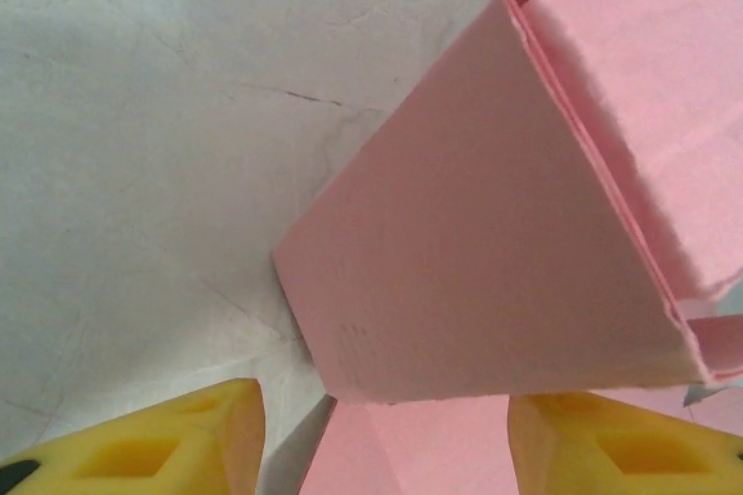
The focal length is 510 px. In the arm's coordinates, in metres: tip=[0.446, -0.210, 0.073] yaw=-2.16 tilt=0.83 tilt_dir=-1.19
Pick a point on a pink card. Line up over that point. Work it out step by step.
Pink card: pixel (541, 230)
Where the gripper would land: (285, 381)
Error right in the image ≈ -0.004 m
Error up in the image ≈ 0.026 m
Image right, in the arm's axes = (cos(yaw), sin(yaw)) = (cos(-2.16), sin(-2.16)) = (-0.556, -0.831)
Image up, in the arm's axes = (-sin(yaw), cos(yaw)) = (0.831, -0.556)
Move = error right · image right + error up · image up = -0.004 · (-0.556, -0.831) + 0.026 · (0.831, -0.556) = (0.024, -0.011) m
Goal = tip + move = (0.446, -0.210) + (0.024, -0.011) = (0.470, -0.221) m
Distance to move = √(0.024² + (-0.011)²) = 0.026 m
Lined up before moving (within 0.02 m)? 0.026 ≥ 0.02, so no
